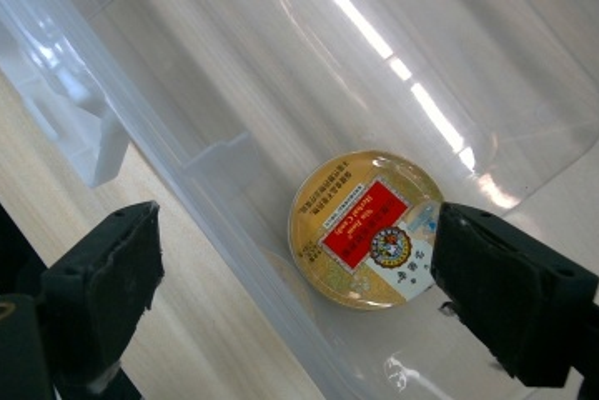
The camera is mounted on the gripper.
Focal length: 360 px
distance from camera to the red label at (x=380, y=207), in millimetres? The red label at (x=380, y=207) sits about 155 millimetres away.
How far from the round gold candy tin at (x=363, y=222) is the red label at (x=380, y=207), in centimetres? Somewhere around 1.0 centimetres.
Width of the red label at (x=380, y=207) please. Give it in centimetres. I'd put it at 1.4 centimetres.
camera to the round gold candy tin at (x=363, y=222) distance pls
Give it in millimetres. Roughly 155 millimetres.
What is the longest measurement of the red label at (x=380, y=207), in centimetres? Best guess, 3.6 centimetres.
